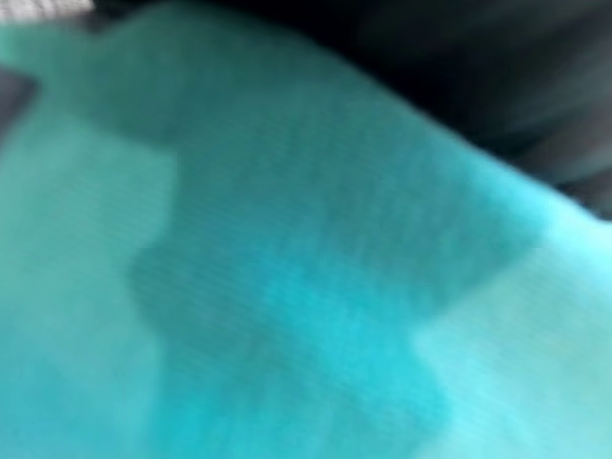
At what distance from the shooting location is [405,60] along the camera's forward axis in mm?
62

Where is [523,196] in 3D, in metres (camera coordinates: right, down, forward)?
(0.042, -0.006, 0.060)

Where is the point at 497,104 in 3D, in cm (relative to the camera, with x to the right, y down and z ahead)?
(4.0, -2.6, 6.6)

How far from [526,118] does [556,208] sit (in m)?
0.021

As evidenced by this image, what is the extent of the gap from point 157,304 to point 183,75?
42 millimetres

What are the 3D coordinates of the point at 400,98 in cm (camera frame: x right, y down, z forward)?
(2.0, -2.8, 6.8)

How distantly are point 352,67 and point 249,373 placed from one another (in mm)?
61

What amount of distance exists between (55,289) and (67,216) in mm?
12

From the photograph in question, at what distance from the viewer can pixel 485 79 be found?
62mm

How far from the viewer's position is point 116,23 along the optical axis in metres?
0.076

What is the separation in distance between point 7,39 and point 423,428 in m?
0.104

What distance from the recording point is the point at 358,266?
5.6cm

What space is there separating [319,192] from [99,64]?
48mm

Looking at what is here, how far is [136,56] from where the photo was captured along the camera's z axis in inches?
2.47

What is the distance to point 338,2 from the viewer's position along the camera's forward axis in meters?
0.058

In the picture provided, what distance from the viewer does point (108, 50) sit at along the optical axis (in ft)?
0.207

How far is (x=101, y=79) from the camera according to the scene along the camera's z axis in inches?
2.45

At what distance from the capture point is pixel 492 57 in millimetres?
59
